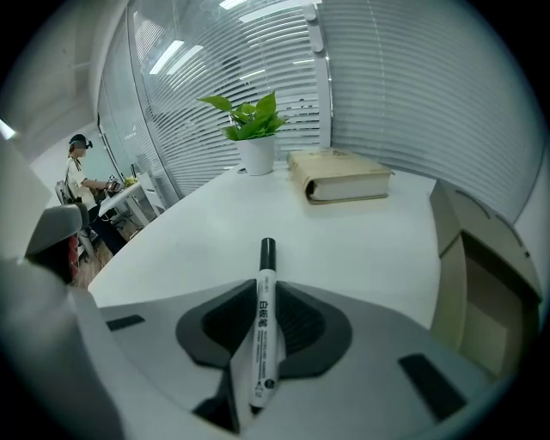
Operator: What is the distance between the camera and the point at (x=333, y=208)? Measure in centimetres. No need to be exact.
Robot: 19 centimetres
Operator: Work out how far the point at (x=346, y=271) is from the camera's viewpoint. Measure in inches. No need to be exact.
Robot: 4 inches
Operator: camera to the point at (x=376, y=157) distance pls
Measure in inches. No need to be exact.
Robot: 12 inches
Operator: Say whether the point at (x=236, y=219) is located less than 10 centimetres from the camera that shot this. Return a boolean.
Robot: False
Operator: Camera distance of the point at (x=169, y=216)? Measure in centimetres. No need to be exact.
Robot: 25 centimetres
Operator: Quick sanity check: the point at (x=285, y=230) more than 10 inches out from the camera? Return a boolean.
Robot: False
